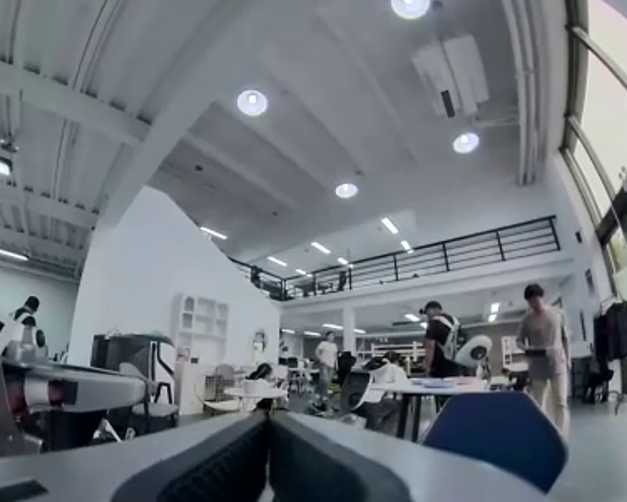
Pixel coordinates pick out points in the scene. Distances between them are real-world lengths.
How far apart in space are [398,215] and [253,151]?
4.243 metres

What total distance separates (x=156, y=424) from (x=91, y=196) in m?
2.711

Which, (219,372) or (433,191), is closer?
(219,372)

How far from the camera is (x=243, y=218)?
26.953ft

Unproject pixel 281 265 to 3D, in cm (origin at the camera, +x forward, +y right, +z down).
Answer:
(797.6, -100.4, 44.6)

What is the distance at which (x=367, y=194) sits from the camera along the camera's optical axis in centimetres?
720.6

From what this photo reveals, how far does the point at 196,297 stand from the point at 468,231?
623.8cm

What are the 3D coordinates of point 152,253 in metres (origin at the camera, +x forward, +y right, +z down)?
(3.483, -2.515, -0.015)

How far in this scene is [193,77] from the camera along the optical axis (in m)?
1.228

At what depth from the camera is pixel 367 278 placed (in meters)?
7.069

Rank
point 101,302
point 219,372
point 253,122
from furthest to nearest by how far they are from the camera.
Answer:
point 253,122 → point 219,372 → point 101,302

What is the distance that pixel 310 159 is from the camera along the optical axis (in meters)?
6.750

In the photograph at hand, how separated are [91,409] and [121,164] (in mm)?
2571

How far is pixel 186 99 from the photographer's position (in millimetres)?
1330

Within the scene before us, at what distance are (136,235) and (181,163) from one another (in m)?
3.471

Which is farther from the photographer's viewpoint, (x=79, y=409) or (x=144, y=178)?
(x=144, y=178)

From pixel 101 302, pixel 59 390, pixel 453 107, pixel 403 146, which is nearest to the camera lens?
pixel 59 390

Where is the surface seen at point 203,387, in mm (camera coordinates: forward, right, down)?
(3236, -1651, 2073)

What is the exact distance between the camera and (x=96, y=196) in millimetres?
2350

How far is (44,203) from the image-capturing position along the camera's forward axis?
7.027ft

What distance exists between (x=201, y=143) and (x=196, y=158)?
443 mm

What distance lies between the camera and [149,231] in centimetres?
352.5

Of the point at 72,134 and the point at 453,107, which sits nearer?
the point at 72,134
